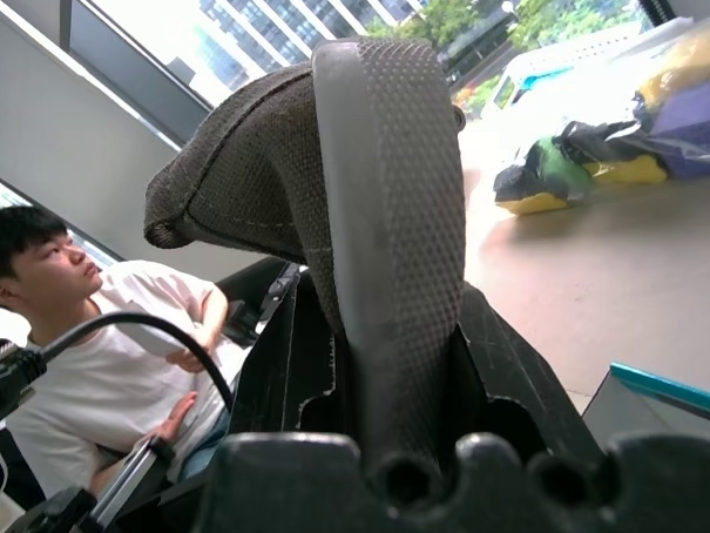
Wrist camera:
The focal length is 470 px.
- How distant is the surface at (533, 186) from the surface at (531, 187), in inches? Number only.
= 0.1
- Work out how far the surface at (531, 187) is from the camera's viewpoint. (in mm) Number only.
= 455
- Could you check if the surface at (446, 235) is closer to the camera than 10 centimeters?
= Yes
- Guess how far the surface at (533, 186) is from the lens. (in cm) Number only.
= 45.4
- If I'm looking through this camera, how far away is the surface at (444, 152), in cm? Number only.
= 6.6
